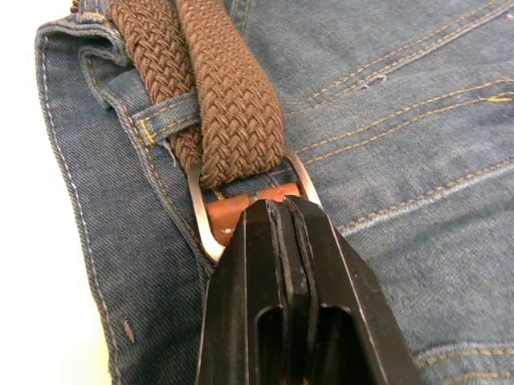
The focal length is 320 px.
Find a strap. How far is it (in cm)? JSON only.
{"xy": [238, 142], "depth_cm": 10.2}
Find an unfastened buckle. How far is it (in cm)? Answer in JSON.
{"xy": [213, 248], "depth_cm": 9.4}
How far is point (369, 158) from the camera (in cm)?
12.3
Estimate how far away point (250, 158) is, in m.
0.105
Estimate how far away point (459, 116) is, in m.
0.132
